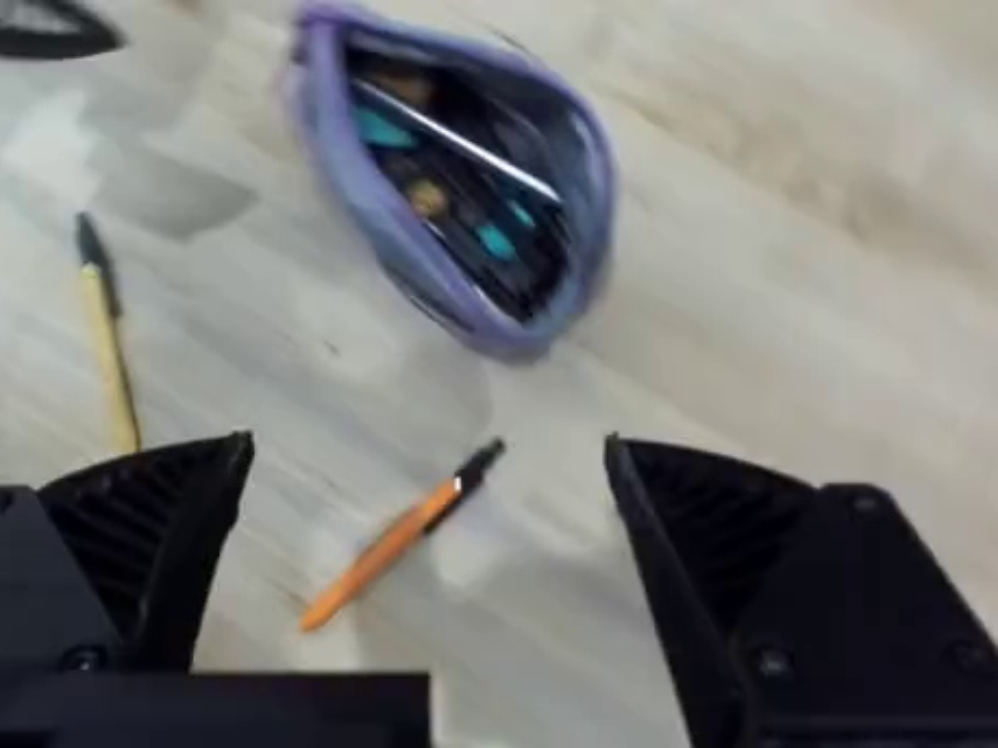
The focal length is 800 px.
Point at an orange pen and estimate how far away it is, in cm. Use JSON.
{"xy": [401, 533], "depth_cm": 42.6}
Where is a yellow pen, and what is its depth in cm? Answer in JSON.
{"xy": [107, 327], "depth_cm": 45.5}
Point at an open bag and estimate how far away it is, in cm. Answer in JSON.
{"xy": [455, 185], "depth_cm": 43.9}
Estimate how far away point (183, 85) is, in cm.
48.1
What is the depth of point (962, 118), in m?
0.445
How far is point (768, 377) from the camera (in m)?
0.430
